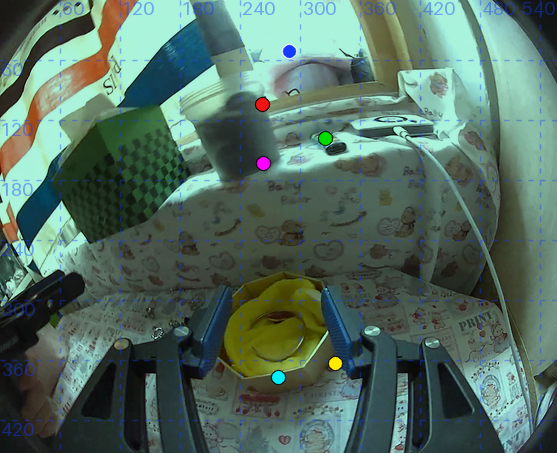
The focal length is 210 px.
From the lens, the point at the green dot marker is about 21.5 cm away.
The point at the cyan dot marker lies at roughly 13.9 cm from the camera.
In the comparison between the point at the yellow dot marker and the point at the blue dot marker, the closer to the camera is the point at the yellow dot marker.
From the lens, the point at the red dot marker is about 19.0 cm away.
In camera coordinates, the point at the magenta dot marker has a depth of 21.5 cm.
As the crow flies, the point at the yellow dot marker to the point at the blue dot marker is 44.2 cm.
